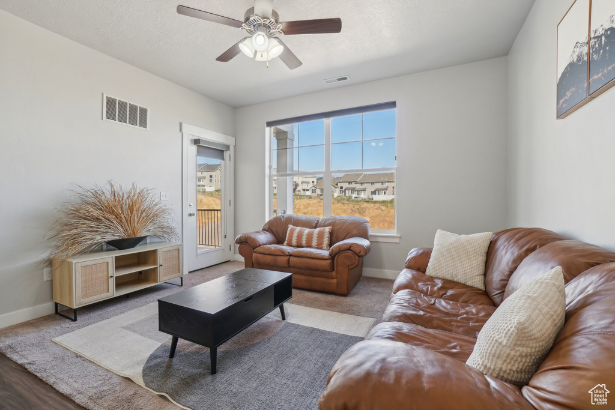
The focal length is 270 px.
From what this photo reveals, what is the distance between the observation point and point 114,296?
272 centimetres

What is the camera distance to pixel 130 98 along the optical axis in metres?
3.39

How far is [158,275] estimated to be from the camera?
321cm

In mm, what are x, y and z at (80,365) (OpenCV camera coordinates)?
(-1528, 1078, 1786)

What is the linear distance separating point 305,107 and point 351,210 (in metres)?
1.86

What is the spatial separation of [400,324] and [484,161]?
280 cm

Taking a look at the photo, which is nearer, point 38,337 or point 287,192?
point 38,337

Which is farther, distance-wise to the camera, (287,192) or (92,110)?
(287,192)

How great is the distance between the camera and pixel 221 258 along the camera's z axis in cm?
476

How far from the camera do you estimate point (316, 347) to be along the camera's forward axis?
2004 mm

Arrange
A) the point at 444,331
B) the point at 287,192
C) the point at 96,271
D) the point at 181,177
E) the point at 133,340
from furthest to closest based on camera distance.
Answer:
the point at 287,192 → the point at 181,177 → the point at 96,271 → the point at 133,340 → the point at 444,331

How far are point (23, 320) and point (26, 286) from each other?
1.02 ft

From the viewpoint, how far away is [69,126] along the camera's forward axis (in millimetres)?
2836

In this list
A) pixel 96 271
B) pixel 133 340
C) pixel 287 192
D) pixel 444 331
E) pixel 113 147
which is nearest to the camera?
pixel 444 331

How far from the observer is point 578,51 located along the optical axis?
5.23 ft

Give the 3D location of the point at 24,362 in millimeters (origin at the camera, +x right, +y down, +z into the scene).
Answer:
(-1920, 1073, 1806)

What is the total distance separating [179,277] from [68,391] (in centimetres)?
197

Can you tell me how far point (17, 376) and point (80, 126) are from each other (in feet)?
7.88

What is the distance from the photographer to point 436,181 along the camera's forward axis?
3.58 meters

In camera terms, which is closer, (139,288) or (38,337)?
(38,337)

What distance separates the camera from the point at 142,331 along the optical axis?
2.24 meters

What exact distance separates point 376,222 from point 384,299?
1329mm

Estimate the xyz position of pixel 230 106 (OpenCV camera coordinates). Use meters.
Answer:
(-1.44, -1.84, 4.96)
